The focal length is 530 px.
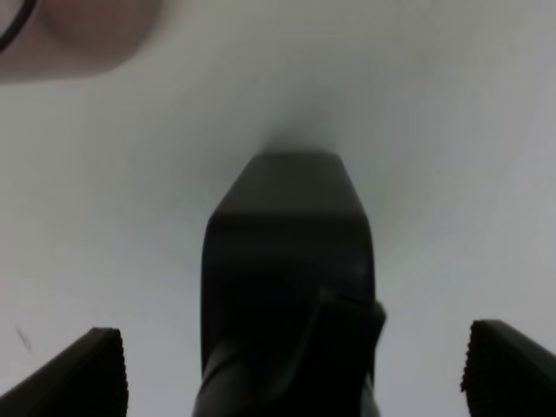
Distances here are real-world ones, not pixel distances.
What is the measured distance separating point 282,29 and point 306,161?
0.05 meters

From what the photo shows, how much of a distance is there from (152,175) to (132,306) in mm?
57

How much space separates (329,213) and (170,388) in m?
0.15

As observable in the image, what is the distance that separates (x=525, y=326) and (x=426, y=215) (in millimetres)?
65

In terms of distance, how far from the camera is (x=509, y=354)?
0.336 ft

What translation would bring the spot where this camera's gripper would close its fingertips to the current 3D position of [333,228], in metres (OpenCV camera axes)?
(0.008, -0.026, -0.008)

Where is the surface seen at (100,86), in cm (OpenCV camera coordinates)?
(-6.8, -4.7, 19.9)

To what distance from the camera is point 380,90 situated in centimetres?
19.5

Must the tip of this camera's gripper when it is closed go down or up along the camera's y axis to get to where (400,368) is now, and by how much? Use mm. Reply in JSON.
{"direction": "down", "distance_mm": 37}

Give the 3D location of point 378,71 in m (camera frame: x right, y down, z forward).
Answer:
(0.035, -0.051, 0.194)

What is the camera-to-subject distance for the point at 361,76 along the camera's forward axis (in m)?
0.19

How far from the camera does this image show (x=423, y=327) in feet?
0.72

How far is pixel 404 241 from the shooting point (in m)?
0.21

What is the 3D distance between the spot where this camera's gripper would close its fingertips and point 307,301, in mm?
16

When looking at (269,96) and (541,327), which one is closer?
(269,96)

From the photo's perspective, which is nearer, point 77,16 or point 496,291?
point 77,16

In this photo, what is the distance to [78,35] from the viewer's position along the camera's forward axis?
0.20 metres

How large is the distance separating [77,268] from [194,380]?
0.07m

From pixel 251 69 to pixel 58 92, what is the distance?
2.91 inches

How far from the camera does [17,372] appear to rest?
0.23 meters

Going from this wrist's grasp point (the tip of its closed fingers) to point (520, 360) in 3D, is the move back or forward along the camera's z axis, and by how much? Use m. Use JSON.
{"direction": "back", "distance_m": 0.025}

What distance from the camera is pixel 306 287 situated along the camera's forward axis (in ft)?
0.37

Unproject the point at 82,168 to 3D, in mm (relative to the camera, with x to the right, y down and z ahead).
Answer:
(-78, -17, 208)

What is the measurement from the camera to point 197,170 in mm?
205
